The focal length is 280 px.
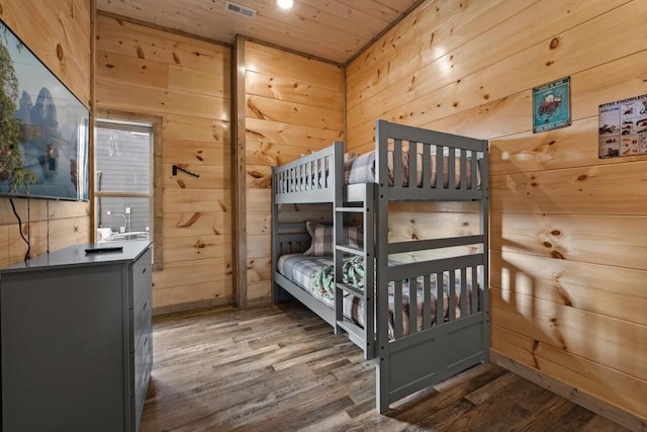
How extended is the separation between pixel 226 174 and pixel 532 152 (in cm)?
259

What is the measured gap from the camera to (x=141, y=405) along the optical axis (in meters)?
1.36

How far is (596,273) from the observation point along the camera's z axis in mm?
1431

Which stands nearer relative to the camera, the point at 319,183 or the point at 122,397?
the point at 122,397

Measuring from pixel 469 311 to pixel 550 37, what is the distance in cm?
165

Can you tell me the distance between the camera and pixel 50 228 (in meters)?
1.42

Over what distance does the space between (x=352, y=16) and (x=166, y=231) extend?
2643 mm

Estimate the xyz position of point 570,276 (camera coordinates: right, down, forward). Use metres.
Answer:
(1.33, 0.33, 1.52)

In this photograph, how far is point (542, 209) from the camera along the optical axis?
5.35 feet

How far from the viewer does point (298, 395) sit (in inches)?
62.0

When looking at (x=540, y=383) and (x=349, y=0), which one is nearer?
(x=540, y=383)

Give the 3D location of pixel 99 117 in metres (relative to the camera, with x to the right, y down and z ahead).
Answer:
(-1.95, -0.86, 2.46)

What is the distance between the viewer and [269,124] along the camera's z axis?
301cm

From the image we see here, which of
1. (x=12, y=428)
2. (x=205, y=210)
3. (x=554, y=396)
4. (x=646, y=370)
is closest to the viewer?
(x=12, y=428)

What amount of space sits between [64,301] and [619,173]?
8.06 ft

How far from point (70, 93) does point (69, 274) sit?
3.41 feet

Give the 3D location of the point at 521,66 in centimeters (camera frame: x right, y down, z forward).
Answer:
(120, -90, 171)

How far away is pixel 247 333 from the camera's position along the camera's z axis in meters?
2.32

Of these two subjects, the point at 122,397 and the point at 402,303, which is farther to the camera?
the point at 402,303

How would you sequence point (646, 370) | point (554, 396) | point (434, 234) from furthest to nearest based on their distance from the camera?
1. point (434, 234)
2. point (554, 396)
3. point (646, 370)

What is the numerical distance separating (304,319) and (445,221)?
1.50m

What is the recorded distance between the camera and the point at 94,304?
110 cm

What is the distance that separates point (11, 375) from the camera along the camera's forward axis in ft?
3.26
